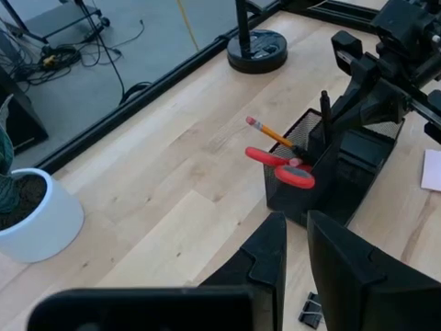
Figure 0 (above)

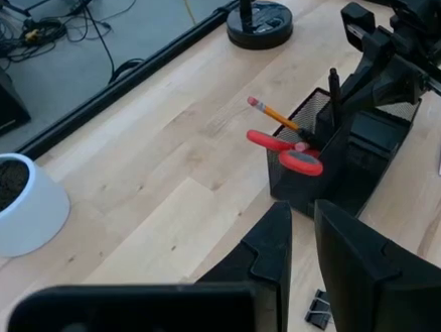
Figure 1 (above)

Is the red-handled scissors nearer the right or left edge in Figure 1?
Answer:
right
